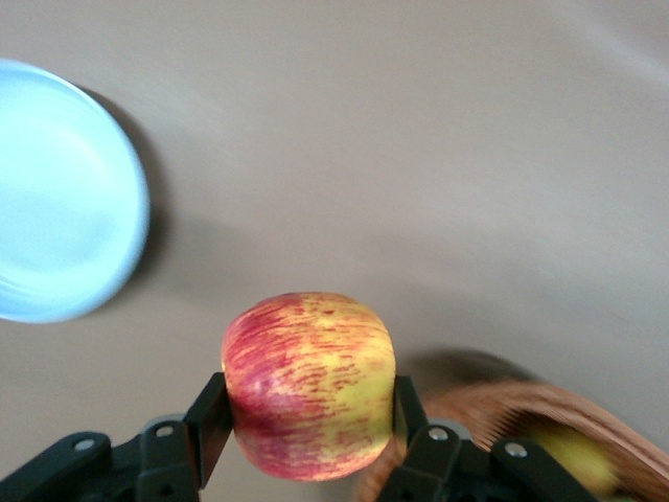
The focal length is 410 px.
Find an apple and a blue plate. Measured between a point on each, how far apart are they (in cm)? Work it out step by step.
Apple: pixel (307, 358), depth ≈ 13.1 cm
Blue plate: pixel (73, 183), depth ≈ 32.7 cm
Difference in the image plane ≈ 22.5 cm
Depth difference = 32.7 - 13.1 = 19.6 cm
Straight-line distance = sqrt(difference in the image plane^2 + depth difference^2) = sqrt(22.5^2 + 19.6^2) = 29.8 cm
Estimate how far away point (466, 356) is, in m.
0.368
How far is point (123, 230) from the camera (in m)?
0.332
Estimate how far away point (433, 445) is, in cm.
10.9
